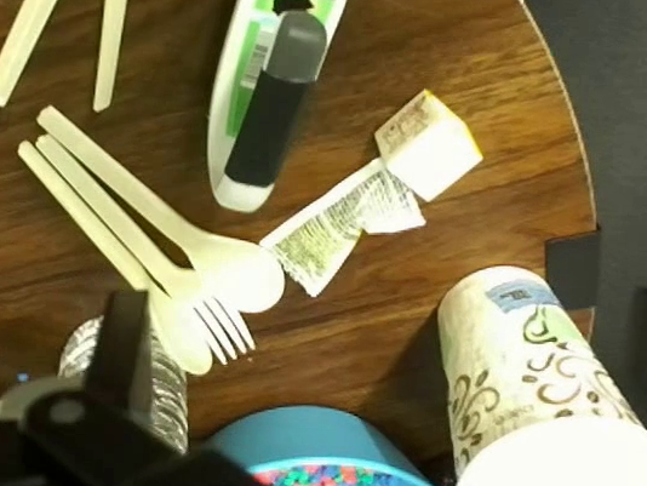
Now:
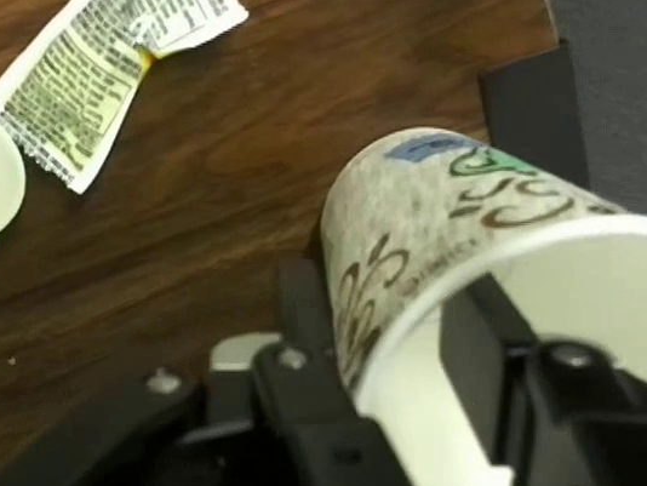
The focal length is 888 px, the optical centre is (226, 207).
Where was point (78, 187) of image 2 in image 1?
[311, 291]
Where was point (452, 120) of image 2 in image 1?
[525, 262]
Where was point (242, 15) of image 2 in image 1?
[420, 218]
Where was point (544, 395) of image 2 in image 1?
on the gripper
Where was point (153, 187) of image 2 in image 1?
[347, 283]
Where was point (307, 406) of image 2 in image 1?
on the gripper
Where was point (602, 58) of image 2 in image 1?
out of view
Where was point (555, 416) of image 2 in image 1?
on the gripper
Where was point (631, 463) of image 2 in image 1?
on the gripper
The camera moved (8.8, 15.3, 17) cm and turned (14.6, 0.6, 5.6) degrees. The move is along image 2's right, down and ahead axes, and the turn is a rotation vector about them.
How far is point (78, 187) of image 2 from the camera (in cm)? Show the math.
Match in image 1: (311, 291)
Lens distortion: small
Without the rotation = (311, 291) rotated by (-14.6, -0.6, -5.6) degrees = (326, 521)
Parallax in y = 521 - 187 = 334 px
Pixels from centre = 521 - 207 = 314 px
Depth = (focal length * move down - pixels from centre * move ahead) / parallax = (888 * 15.3 - 314 * 17) / 334 = (13586.4 - 5338) / 334 = 8248.4 / 334 = 24.7 cm
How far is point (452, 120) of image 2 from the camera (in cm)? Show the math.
Match in image 1: (525, 262)
Lens distortion: small
Without the rotation = (525, 262) rotated by (-14.6, -0.6, -5.6) degrees = (544, 466)
Parallax in y = 466 - 120 = 346 px
Pixels from centre = 466 - 207 = 259 px
Depth = (focal length * move down - pixels from centre * move ahead) / parallax = (888 * 15.3 - 259 * 17) / 346 = (13586.4 - 4403) / 346 = 9183.4 / 346 = 26.5 cm
